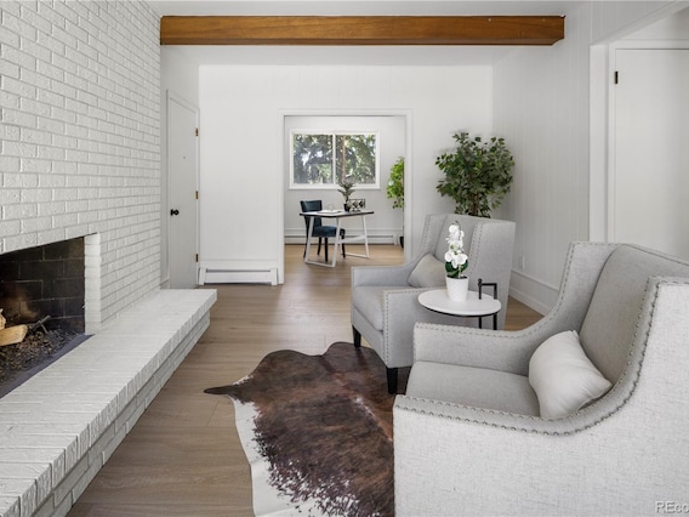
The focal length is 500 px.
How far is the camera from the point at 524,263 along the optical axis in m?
5.03

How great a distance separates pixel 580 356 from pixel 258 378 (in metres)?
1.87

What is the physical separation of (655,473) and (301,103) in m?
5.32

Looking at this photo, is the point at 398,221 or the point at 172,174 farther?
the point at 398,221

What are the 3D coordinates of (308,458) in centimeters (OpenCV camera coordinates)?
(-14, 79, 196)

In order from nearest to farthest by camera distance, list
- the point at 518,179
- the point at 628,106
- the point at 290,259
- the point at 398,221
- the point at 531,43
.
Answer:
1. the point at 628,106
2. the point at 531,43
3. the point at 518,179
4. the point at 290,259
5. the point at 398,221

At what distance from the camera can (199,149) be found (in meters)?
5.73

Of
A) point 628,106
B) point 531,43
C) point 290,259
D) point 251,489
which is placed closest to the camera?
point 251,489

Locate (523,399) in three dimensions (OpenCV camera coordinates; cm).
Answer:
(55, 43, 151)

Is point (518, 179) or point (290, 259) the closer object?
point (518, 179)

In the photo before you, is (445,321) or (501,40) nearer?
(445,321)

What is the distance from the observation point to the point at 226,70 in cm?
567

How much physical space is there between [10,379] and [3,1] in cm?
149

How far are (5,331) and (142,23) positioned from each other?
7.81 feet

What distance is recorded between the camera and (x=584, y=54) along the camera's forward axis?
374 centimetres

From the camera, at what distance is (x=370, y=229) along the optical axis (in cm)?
998

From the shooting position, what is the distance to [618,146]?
3596 millimetres

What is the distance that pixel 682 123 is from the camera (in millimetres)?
3580

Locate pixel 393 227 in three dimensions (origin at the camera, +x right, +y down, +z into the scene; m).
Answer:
(0.99, -0.63, 10.01)

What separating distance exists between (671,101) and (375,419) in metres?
3.19

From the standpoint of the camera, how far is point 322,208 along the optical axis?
9.35 m

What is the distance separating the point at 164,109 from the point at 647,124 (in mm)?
3961

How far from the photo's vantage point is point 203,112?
5.70 m
